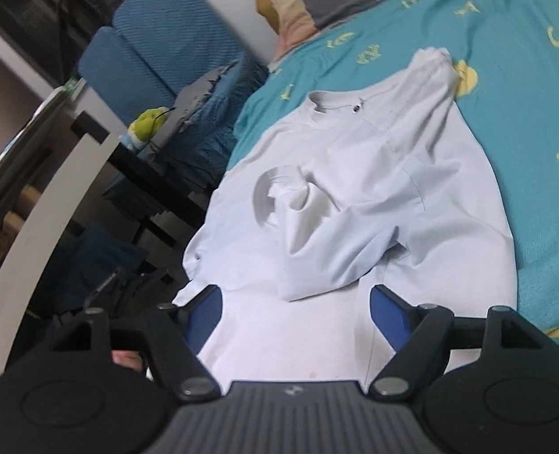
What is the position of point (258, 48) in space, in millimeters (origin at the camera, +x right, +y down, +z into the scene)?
(-93, -716, 1192)

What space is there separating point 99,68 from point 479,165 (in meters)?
1.56

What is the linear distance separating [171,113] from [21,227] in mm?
765

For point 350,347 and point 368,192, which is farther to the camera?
point 368,192

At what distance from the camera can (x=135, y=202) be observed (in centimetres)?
129.6

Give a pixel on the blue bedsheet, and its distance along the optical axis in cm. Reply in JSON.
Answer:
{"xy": [557, 123], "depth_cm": 21.2}

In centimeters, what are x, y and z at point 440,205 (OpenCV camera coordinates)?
(11.8, -1.5, 22.2)

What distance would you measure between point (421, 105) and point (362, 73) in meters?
0.21

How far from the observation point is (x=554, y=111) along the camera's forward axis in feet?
0.72

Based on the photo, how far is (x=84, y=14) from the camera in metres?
1.23

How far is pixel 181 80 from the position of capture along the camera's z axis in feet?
4.12

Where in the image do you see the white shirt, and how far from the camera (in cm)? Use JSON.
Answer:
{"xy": [357, 186], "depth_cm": 30.4}

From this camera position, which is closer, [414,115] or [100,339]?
[100,339]

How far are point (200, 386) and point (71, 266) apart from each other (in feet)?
3.96

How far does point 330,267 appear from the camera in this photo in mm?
267

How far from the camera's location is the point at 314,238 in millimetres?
285

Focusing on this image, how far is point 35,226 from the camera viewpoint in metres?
0.56

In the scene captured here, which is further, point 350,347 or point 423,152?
point 423,152

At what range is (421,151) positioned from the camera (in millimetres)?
277
